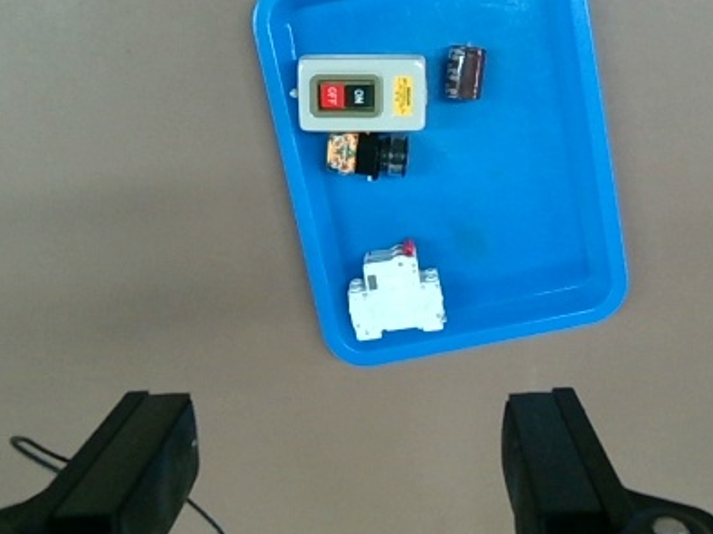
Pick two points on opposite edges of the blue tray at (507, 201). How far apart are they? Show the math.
True span ≈ 26.1 cm
Edges: (289, 180), (603, 117)
Span in pixels = sqrt((603 - 289)^2 + (180 - 117)^2) = 320 px
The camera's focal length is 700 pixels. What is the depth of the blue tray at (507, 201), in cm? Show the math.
Depth = focal length * true span / span in pixels = 700 * 26.1 / 320 = 57.1 cm
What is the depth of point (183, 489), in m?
0.192
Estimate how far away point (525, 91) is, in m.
0.594
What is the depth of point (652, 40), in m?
0.589
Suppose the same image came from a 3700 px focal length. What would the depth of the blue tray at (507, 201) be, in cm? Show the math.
Depth = focal length * true span / span in pixels = 3700 * 26.1 / 320 = 301.8 cm
